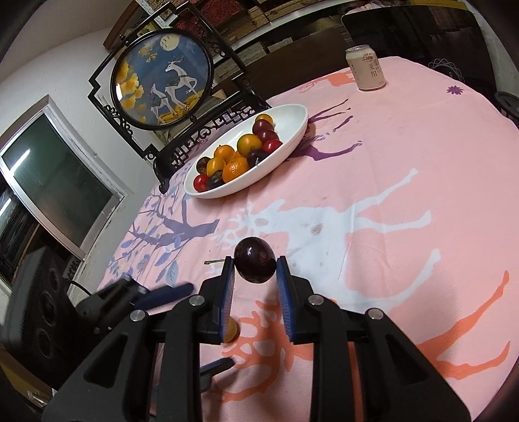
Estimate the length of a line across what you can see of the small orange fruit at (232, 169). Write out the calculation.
Actual size ≈ 4.1 cm
Edge pixels: (222, 176), (247, 161)
Size in the image = √((247 - 222)² + (176 - 161)²) = 29 px
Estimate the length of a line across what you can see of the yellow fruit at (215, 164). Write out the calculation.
Actual size ≈ 3.4 cm
Edge pixels: (206, 170), (223, 160)
Size in the image = √((223 - 206)² + (170 - 160)²) = 20 px
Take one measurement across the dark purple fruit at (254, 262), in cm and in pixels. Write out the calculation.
Actual size ≈ 3.0 cm
Edge pixels: (254, 237), (254, 283)
Size in the image = 283 - 237 = 46 px
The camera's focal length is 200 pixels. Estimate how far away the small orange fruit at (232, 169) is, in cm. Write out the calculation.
Distance = focal length × actual size / size in the image = 200 × 4.1 / 29 = 28.3 cm
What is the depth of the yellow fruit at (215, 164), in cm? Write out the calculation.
Distance = focal length × actual size / size in the image = 200 × 3.4 / 20 = 34.0 cm
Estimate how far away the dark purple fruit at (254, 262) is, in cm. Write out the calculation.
Distance = focal length × actual size / size in the image = 200 × 3.0 / 46 = 13.0 cm
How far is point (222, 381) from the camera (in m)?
0.116
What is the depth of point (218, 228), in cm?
26.1
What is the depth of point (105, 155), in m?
1.078
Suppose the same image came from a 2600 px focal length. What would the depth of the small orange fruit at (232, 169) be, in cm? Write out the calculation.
Distance = focal length × actual size / size in the image = 2600 × 4.1 / 29 = 367.6 cm
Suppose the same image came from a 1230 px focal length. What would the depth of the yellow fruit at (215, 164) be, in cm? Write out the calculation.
Distance = focal length × actual size / size in the image = 1230 × 3.4 / 20 = 209.1 cm
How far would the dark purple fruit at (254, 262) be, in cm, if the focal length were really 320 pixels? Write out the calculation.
Distance = focal length × actual size / size in the image = 320 × 3.0 / 46 = 20.9 cm
